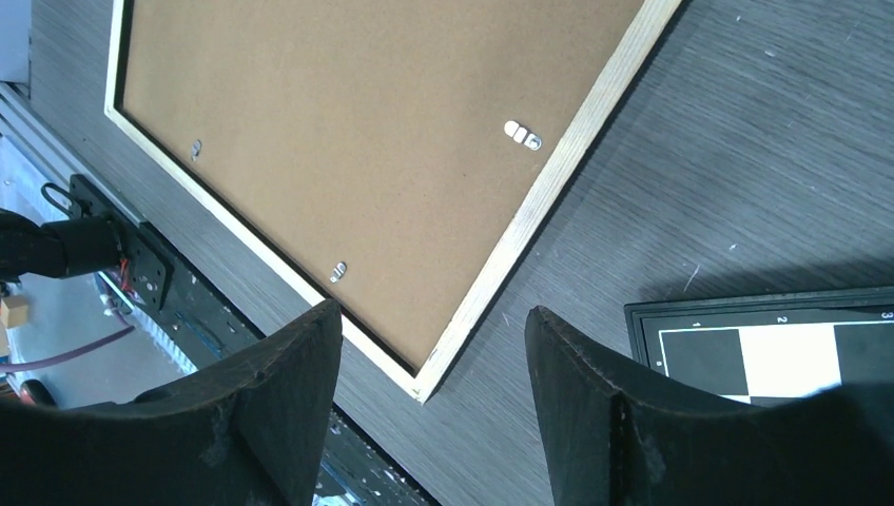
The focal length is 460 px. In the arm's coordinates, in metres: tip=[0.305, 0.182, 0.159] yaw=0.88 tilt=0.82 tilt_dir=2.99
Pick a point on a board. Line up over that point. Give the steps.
Board: pixel (324, 113)
Spot straight below the gripper: (553, 247)
Error right in the picture ≈ -0.168 m
Error up in the picture ≈ 0.086 m
Picture right, in the arm's axes = (cos(yaw), sin(yaw)) = (cos(0.88), sin(0.88)) = (0.637, 0.771)
Picture up, in the arm's axes = (-sin(yaw), cos(yaw)) = (-0.771, 0.637)
Move = error right × picture right + error up × picture up = -0.168 × (0.637, 0.771) + 0.086 × (-0.771, 0.637) = (-0.173, -0.075) m
Target = tip + move = (0.305, 0.182) + (-0.173, -0.075) = (0.132, 0.107) m
Distance to move = √((-0.173)² + (-0.075)²) = 0.189 m
Already lined up (within 0.02 m)? 0.189 ≥ 0.02, so no
